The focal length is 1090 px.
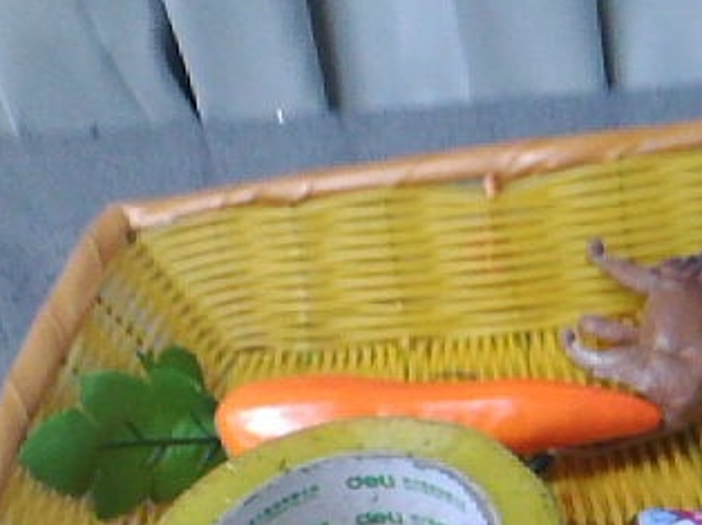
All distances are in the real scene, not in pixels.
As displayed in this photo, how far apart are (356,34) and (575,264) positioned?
0.887 feet

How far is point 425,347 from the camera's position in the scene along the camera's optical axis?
1.405ft

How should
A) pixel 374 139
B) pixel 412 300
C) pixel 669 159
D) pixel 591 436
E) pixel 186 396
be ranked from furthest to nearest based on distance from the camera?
pixel 374 139, pixel 412 300, pixel 669 159, pixel 186 396, pixel 591 436

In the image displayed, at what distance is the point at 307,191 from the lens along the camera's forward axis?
429 mm

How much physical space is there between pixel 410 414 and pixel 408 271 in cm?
9.3

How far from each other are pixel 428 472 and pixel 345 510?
32 millimetres

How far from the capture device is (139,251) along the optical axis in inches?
17.27

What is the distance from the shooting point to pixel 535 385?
343 millimetres

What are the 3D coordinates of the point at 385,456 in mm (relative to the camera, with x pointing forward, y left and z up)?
(306, -10, -55)

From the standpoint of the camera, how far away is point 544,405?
33.9 centimetres

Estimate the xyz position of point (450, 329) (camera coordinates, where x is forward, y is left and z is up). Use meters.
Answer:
(0.429, -0.039, -0.026)

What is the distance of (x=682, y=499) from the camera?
33.4cm

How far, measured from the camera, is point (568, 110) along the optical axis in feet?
1.98

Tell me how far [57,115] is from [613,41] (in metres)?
0.33

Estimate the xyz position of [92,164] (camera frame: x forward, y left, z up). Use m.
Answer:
(0.641, 0.142, 0.054)

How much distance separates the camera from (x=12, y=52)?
2.166ft

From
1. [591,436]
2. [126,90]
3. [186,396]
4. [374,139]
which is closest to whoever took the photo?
[591,436]

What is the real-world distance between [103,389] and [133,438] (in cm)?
1.9

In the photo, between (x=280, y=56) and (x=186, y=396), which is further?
(x=280, y=56)

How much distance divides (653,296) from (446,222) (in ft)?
0.29

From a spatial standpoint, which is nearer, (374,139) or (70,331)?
(70,331)

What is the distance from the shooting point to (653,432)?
34.4cm

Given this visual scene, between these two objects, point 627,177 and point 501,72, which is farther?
point 501,72
